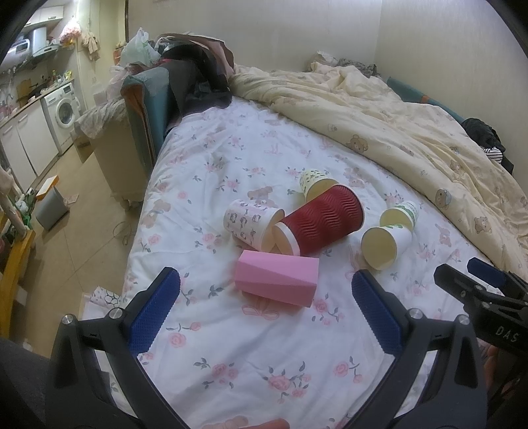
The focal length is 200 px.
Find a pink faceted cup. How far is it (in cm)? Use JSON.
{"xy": [277, 280], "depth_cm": 22.0}
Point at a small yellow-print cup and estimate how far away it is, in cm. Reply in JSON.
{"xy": [313, 180], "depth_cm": 35.2}
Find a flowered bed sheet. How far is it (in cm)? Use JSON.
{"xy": [264, 356], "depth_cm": 19.3}
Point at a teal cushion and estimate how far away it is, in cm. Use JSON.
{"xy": [156, 102], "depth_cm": 41.2}
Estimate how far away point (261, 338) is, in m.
0.208
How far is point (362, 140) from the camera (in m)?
0.504
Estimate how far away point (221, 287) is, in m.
0.251
